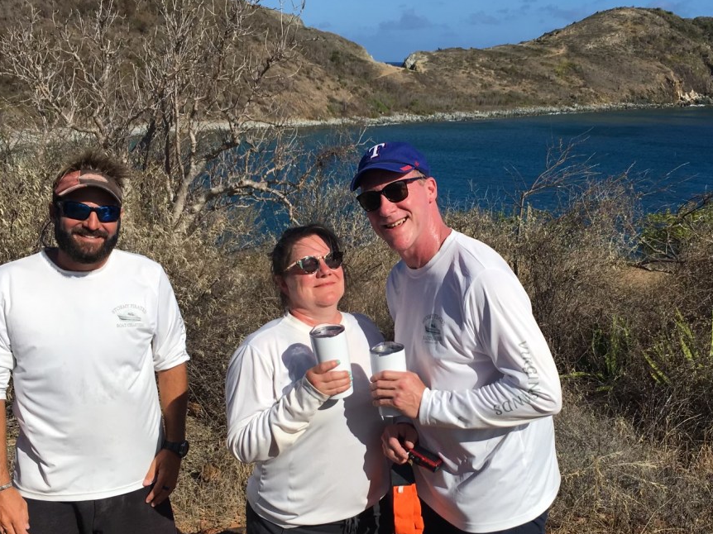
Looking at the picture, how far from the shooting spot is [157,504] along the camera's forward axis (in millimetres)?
2359

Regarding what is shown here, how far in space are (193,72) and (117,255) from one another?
6196 mm

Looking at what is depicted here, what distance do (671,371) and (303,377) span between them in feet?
12.1

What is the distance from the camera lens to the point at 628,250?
290 inches

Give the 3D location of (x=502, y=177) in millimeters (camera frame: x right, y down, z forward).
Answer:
(5799, -3545, 26977)

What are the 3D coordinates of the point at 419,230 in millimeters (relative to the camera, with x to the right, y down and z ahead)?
(178, -101, 1906)

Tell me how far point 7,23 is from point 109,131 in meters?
36.4

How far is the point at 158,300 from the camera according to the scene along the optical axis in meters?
2.33

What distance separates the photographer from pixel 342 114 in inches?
2065

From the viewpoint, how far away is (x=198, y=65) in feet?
27.9

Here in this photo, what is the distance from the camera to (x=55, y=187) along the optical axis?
2261mm

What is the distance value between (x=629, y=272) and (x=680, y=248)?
71 cm

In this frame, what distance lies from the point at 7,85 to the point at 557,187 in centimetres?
2792

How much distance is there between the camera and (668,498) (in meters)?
3.49

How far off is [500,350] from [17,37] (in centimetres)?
874

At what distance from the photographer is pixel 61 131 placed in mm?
8102

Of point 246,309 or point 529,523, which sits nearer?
point 529,523

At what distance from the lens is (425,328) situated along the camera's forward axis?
6.17 ft

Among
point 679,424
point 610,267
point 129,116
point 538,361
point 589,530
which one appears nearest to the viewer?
point 538,361

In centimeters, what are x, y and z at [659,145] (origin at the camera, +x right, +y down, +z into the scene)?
(2117, -848, 4660)

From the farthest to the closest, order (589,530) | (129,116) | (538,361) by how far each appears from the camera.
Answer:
1. (129,116)
2. (589,530)
3. (538,361)

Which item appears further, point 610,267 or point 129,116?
point 129,116

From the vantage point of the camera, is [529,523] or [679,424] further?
[679,424]
